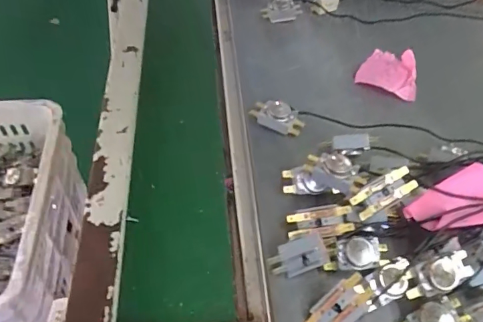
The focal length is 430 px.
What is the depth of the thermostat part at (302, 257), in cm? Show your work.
Edges: (269, 267), (325, 245)
Actual span ~ 5.1 cm
Span in the image = sqrt((325 - 269)**2 + (267 - 245)**2) = 60 px
Depth = focal length * actual span / span in the image = 430 * 5.1 / 60 = 36.5 cm
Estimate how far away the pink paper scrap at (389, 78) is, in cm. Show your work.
Edges: (354, 76), (416, 76)
Actual span ~ 8.7 cm
Span in the image = 416 - 354 = 62 px
Depth = focal length * actual span / span in the image = 430 * 8.7 / 62 = 60.3 cm
